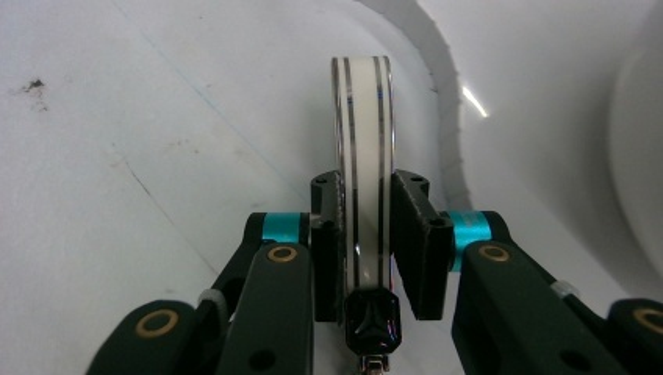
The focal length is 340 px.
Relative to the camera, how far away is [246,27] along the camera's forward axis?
12.4 cm

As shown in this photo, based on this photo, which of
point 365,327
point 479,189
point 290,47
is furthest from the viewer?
point 290,47

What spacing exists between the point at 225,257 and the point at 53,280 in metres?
0.051

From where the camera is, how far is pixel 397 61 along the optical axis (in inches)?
4.90

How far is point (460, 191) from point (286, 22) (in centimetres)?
8.7

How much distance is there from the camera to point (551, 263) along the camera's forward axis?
0.099 meters

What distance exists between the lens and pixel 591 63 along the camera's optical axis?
0.116 meters

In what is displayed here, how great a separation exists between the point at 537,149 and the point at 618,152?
2.5cm

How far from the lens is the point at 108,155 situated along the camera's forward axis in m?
0.110

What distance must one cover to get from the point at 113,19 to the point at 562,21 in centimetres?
16.1

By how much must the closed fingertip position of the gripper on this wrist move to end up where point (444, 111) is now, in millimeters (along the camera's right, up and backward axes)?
(30, 35, -4)

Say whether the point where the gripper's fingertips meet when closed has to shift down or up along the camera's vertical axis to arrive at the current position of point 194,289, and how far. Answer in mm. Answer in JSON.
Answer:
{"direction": "down", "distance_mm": 22}

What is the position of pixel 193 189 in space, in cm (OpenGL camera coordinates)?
(-4.4, 0.0, -10.9)

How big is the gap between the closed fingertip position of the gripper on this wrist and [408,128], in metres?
0.035

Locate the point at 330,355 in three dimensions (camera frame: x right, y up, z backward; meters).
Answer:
(0.000, -0.045, -0.090)

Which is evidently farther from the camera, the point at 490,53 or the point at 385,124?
the point at 490,53

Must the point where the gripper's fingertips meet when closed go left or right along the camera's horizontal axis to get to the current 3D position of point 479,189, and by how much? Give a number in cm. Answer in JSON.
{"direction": "right", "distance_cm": 3.6}

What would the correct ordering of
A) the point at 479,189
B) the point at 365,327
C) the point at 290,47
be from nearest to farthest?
the point at 365,327 → the point at 479,189 → the point at 290,47

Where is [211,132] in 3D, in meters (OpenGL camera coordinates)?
(-0.040, 0.019, -0.114)

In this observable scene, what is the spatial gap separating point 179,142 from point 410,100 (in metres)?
0.081

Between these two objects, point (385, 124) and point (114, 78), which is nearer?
point (385, 124)

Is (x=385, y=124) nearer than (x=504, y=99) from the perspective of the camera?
Yes

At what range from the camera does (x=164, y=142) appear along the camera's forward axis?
0.368 ft

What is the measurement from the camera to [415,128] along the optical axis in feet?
0.390

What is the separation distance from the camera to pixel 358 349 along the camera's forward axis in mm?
81

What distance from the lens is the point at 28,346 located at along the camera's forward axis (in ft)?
0.315

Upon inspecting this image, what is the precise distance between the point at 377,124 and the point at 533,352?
0.061m
